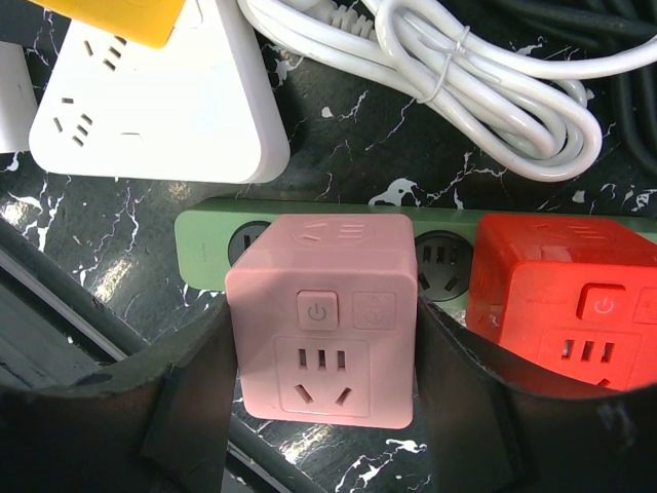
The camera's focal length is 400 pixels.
To pick up the pink adapter seen at (322, 292), how wide is it across?
2.2 inches.
How far away from the viewer does the red adapter seen at (565, 287) sit?
5.1 inches.
Checking: how far is the pink adapter seen at (322, 292) from my camera right now?
4.6 inches.
I want to know how far the green power strip is from the camera.
8.2 inches.
